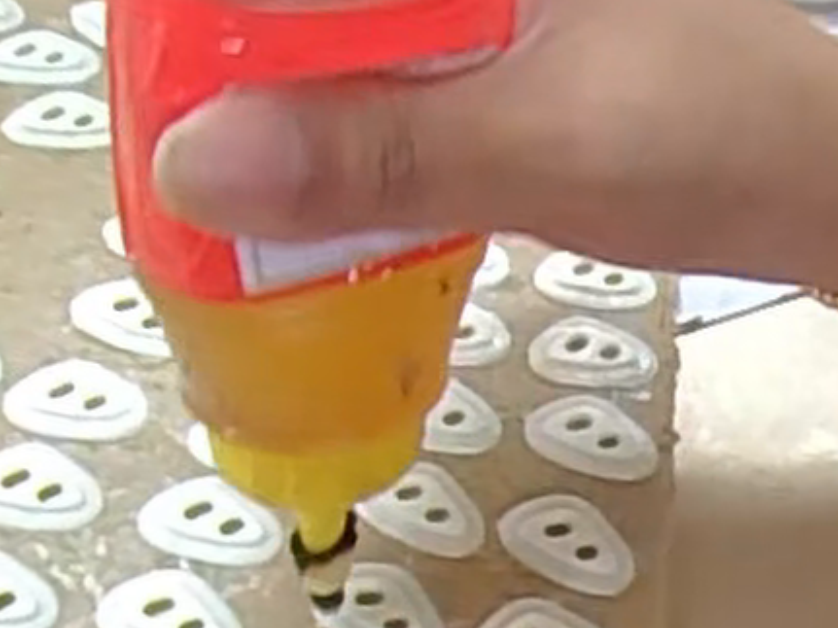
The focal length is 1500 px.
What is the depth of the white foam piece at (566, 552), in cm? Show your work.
Edges: (501, 516), (633, 582)
Physical size ≈ 2.8 cm
Size in the image = sqrt((633 - 501)^2 + (582 - 516)^2) = 148 px
Distance from the camera = focal length * physical size / size in the image = 1500 * 2.8 / 148 = 28.4 cm
